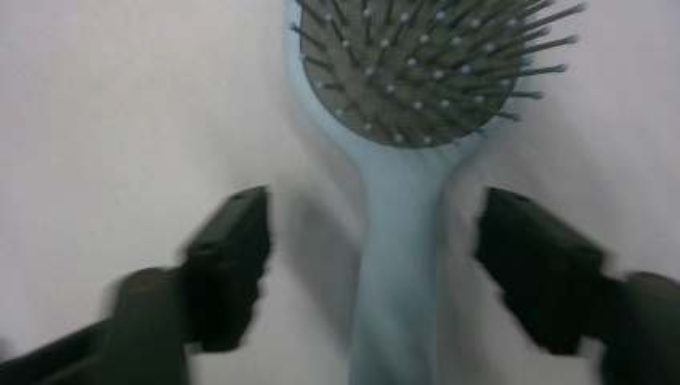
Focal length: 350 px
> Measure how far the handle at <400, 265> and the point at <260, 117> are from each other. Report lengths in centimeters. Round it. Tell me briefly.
The real-world distance between the handle at <400, 265> and the point at <260, 117> is approximately 6 cm.
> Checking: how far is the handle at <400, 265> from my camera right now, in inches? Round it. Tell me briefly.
The estimated depth of the handle at <400, 265> from the camera is 4 in.
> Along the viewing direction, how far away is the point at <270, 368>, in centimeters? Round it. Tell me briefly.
Seen from the camera, the point at <270, 368> lies at a depth of 12 cm.
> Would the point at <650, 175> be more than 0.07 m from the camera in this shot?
yes
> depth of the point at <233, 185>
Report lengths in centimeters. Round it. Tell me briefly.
The distance between the lens and the point at <233, 185> is 12 cm.
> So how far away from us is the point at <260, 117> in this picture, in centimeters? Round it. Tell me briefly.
In camera coordinates, the point at <260, 117> has a depth of 11 cm.
